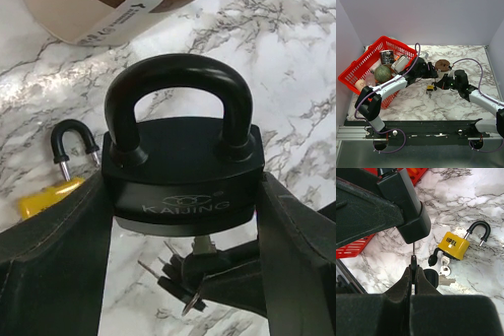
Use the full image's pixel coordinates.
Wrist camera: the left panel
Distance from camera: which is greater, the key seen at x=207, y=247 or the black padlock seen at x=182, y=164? The key.
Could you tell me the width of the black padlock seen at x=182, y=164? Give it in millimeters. Roughly 54 mm.
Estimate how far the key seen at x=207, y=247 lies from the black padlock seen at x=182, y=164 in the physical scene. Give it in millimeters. Roughly 71 mm.
